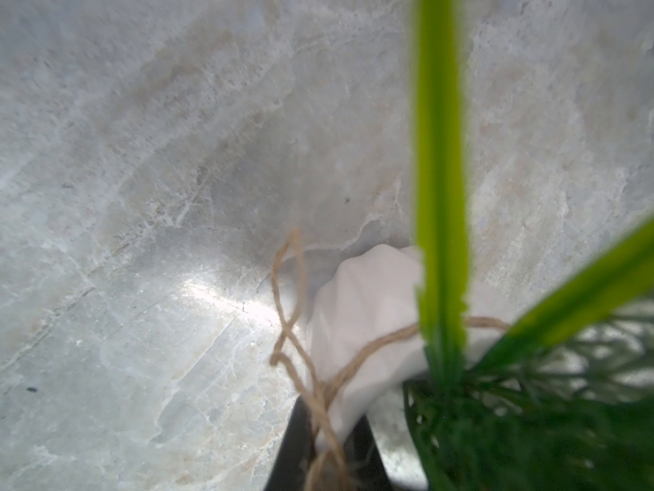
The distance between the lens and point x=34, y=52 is 4 in.
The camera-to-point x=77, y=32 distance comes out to 4 in.
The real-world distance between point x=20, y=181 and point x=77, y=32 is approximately 2 in.
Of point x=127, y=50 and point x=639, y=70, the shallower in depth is point x=127, y=50.
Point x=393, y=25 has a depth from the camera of 5 in.
